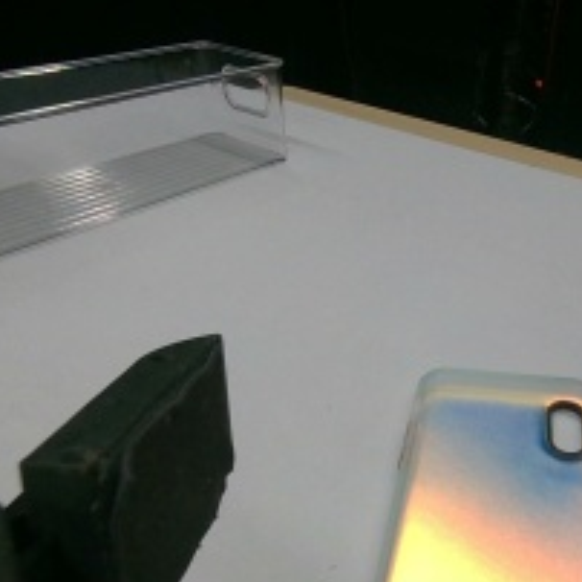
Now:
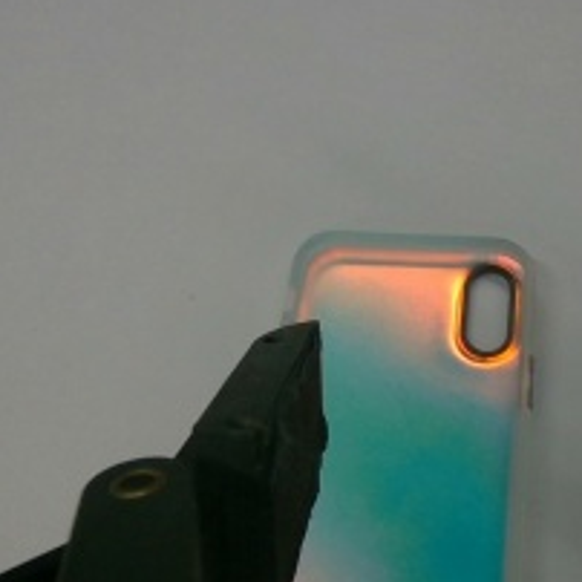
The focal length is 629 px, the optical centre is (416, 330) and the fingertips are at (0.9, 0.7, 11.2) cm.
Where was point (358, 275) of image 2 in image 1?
[462, 400]
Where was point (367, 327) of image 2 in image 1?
[470, 434]
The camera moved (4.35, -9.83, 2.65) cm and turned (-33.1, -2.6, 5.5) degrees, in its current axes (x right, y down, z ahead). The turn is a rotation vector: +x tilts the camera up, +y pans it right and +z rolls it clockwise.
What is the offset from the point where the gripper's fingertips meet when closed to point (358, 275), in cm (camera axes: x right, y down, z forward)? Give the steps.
Same point in image 1: (462, 400)
Lens distortion: small
With the camera's turn undone = (462, 400) rotated by (33.1, 2.6, -5.5) degrees = (487, 6)
Shift in y = 6 - 275 = -269 px
Pixels from centre = 6 - 330 = -324 px
Depth = (focal length * move down - pixels from centre * move ahead) / shift = (629 * (-9.83) - (-324) * 2.65) / (-269) = (-6183.07 - (-858.6)) / (-269) = -5324.47 / (-269) = 19.8 cm
Right of the camera = (x - centre x) * depth / focal length = (358 - 416) * 19.8 / 629 = -1.8 cm
Down from the camera = (y - centre y) * depth / focal length = (275 - 330) * 19.8 / 629 = -1.7 cm
From the fingertips = (right, down, depth) - fingertips = (-1.8, -1.7, 19.8) - (0.9, 0.7, 11.2) = (-2.7, -2.4, 8.6) cm
If I closed now, would that point be between the fingertips? no
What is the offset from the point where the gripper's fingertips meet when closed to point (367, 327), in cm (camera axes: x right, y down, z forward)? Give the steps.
Same point in image 1: (470, 434)
Lens distortion: small
With the camera's turn undone = (470, 434) rotated by (33.1, 2.6, -5.5) degrees = (497, 46)
Shift in y = 46 - 327 = -281 px
Pixels from centre = 46 - 330 = -284 px
Depth = (focal length * move down - pixels from centre * move ahead) / shift = (629 * (-9.83) - (-284) * 2.65) / (-281) = (-6183.07 - (-752.6)) / (-281) = -5430.47 / (-281) = 19.3 cm
Right of the camera = (x - centre x) * depth / focal length = (367 - 416) * 19.3 / 629 = -1.5 cm
Down from the camera = (y - centre y) * depth / focal length = (327 - 330) * 19.3 / 629 = -0.1 cm
From the fingertips = (right, down, depth) - fingertips = (-1.5, -0.1, 19.3) - (0.9, 0.7, 11.2) = (-2.4, -0.8, 8.1) cm
If I closed now, would that point be between the fingertips? no
